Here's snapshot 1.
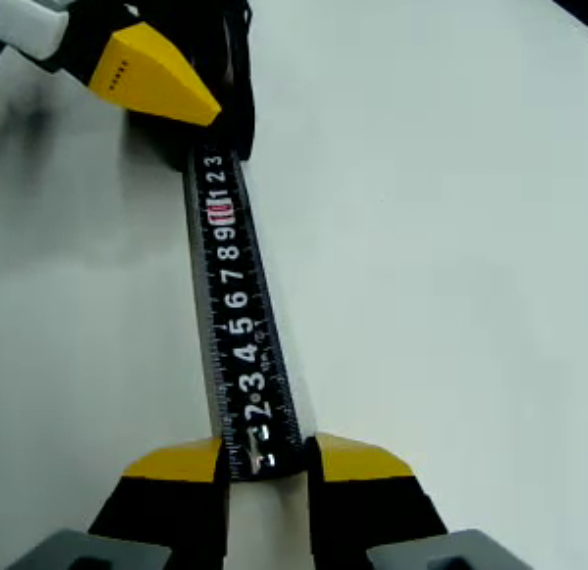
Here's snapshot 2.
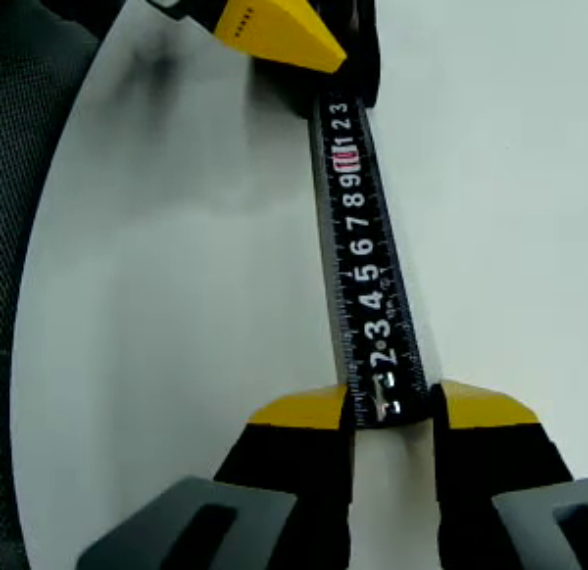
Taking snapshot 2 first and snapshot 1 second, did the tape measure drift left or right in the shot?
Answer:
left
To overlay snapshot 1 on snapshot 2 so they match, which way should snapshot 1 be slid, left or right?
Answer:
right
